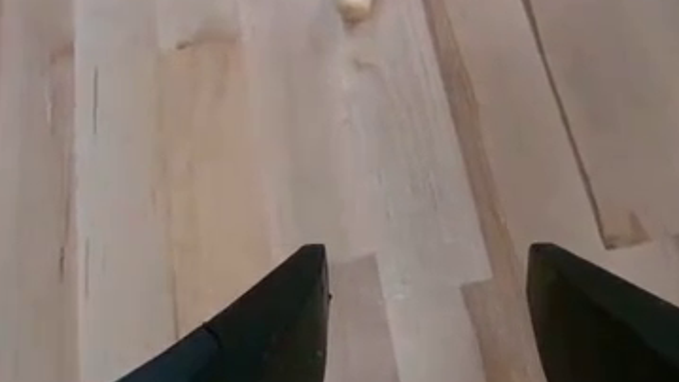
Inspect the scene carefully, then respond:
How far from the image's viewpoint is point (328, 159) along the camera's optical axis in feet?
0.879

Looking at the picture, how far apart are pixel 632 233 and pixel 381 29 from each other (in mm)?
140

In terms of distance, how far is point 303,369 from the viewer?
0.085 m

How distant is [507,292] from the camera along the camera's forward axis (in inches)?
9.15

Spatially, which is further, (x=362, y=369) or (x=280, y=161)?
(x=280, y=161)

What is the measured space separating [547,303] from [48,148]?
0.891 ft

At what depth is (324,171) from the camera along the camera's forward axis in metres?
0.267

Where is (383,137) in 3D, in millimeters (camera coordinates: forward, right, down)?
(264, 19, -23)

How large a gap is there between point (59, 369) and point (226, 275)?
81 mm

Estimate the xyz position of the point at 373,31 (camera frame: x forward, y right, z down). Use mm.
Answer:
(281, 16, -74)

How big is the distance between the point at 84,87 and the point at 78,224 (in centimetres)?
7.1

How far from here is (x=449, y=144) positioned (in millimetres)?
256

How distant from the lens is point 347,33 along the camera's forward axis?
285mm

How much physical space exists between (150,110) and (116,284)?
0.082 metres

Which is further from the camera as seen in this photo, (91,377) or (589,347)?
(91,377)

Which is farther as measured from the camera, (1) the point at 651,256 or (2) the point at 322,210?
(2) the point at 322,210

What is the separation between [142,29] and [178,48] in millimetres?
25

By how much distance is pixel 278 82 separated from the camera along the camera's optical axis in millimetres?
286

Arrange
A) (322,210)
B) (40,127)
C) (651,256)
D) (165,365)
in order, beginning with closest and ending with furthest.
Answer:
(165,365), (651,256), (322,210), (40,127)

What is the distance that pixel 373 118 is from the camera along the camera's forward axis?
0.268 meters

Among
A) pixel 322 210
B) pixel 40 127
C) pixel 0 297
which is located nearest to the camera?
pixel 322 210

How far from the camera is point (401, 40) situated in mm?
276

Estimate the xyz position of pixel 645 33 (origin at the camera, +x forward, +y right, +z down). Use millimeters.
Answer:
(248, 129, -66)
